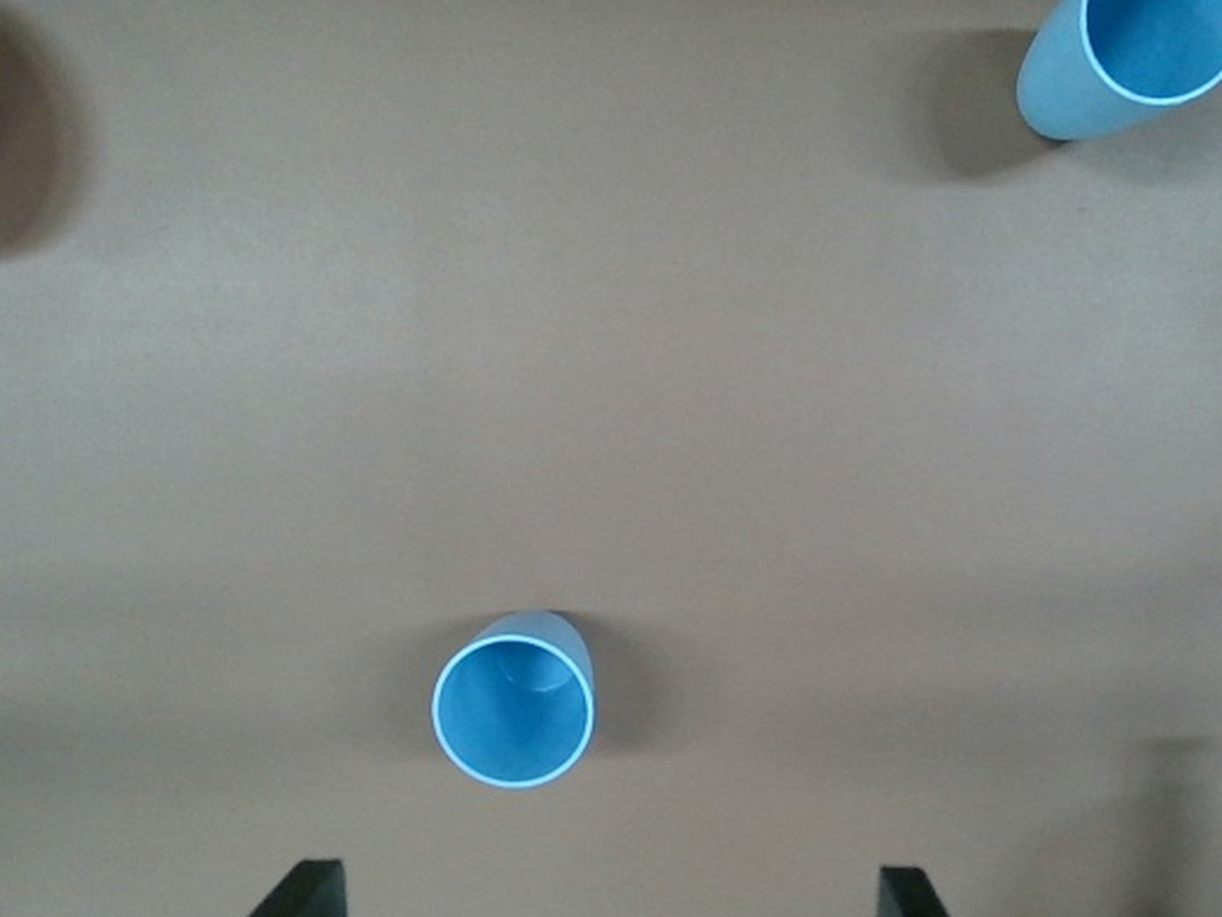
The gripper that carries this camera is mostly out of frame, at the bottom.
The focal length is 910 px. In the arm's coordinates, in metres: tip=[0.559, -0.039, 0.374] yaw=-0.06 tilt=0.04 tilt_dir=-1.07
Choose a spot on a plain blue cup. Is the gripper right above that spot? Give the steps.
Plain blue cup: pixel (516, 696)
Going straight down, the gripper lands at: (642, 565)
Offset right in the picture ≈ -0.075 m
Offset up in the picture ≈ -0.074 m
Picture right, in the arm's axes = (cos(yaw), sin(yaw)) = (cos(-0.06), sin(-0.06)) = (0.998, -0.060)
Picture up, in the arm's axes = (-sin(yaw), cos(yaw)) = (0.060, 0.998)
Move = offset right × picture right + offset up × picture up = -0.075 × (0.998, -0.060) + (-0.074) × (0.060, 0.998) = (-0.079, -0.069) m
Goal = tip + move = (0.559, -0.039) + (-0.079, -0.069) = (0.480, -0.108) m
Length of the move = √((-0.079)² + (-0.069)²) = 0.105 m
Lined up (within 0.02 m)? 0.105 ≥ 0.02, so no
